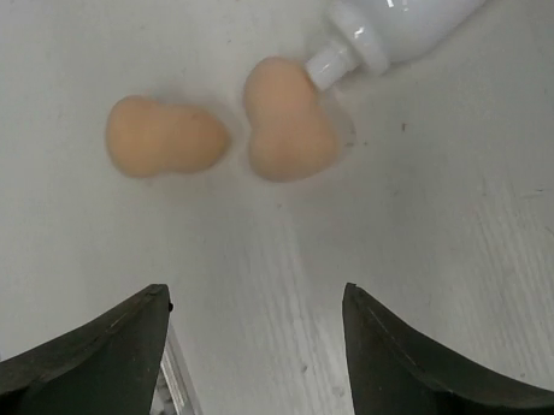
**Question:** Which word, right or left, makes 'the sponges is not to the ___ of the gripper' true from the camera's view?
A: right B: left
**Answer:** A

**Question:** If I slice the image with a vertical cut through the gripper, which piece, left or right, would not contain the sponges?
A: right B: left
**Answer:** A

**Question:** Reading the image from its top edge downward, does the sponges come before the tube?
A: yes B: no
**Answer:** B

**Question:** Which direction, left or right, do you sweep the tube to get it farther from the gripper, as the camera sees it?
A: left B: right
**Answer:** B

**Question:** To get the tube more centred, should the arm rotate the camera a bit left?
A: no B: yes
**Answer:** A

